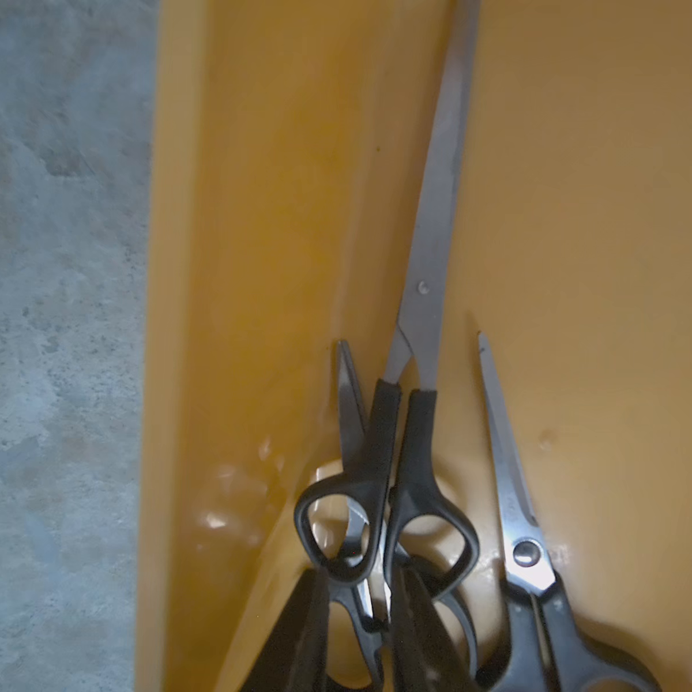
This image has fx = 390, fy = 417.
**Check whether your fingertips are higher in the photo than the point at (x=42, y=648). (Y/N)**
Y.

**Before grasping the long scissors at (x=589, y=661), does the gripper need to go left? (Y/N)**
N

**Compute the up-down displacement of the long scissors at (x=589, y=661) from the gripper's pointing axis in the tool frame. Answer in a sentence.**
Move 0.036 meters down.

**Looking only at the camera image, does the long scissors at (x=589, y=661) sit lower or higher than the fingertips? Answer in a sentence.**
The long scissors at (x=589, y=661) is lower in the camera image.

